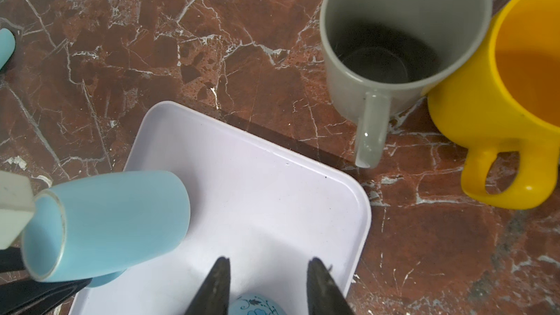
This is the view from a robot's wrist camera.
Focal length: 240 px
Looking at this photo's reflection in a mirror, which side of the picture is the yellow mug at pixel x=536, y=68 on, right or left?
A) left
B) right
A
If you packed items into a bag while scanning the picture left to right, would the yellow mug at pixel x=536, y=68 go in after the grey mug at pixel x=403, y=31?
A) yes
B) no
A
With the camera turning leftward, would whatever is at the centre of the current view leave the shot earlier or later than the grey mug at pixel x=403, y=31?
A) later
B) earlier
A
